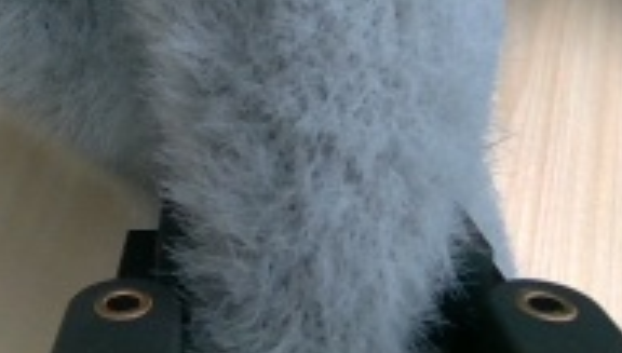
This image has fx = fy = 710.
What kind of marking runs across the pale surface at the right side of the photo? It has a light, streaky wood-grain pattern.
Work out how far the surface at <383, 212> is from the surface at <328, 50>. Roughly is fine. 2 centimeters.
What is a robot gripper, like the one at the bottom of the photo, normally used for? Grasping and moving objects
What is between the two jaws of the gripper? A fluffy grey, fur-like item
Quick check: how far is the surface at <92, 315> from the surface at <380, 144>? Roughly is fine. 3 centimeters.
Give an estimate of the distance between the spot near <273, 4> and the surface at <189, 238>. Roughly is fine. 3 centimeters.
is the camera less than 20 centimeters away from the surface at <92, 315> Yes.
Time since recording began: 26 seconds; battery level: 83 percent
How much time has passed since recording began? 26 seconds have passed since recording began.
